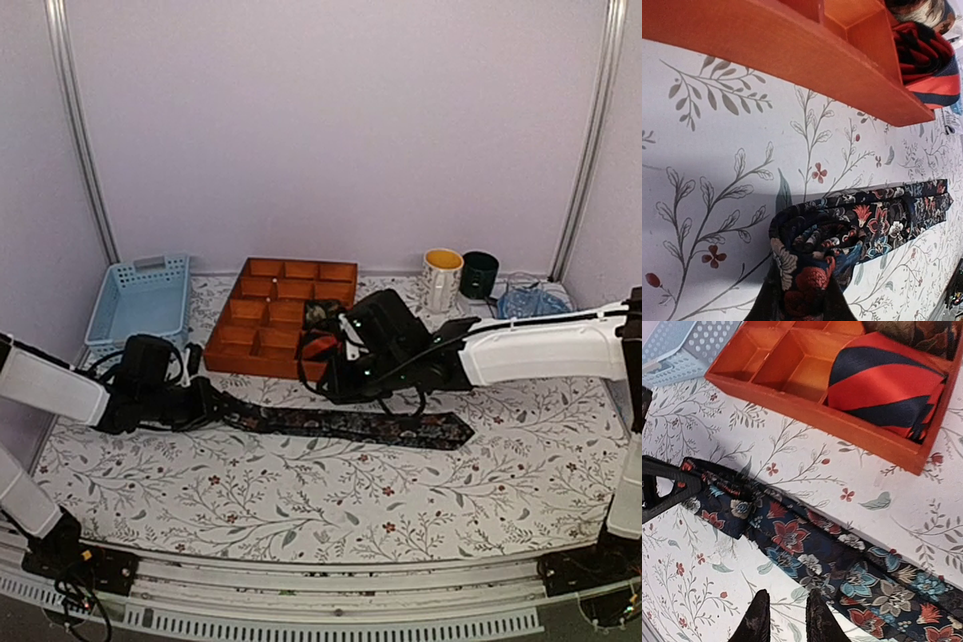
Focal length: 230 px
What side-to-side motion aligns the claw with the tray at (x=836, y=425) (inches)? right 1.6 inches
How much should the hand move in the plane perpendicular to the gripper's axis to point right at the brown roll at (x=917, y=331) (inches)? right 3.8 inches / up 5.2 inches
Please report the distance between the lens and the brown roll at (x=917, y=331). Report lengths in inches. 4.9 inches
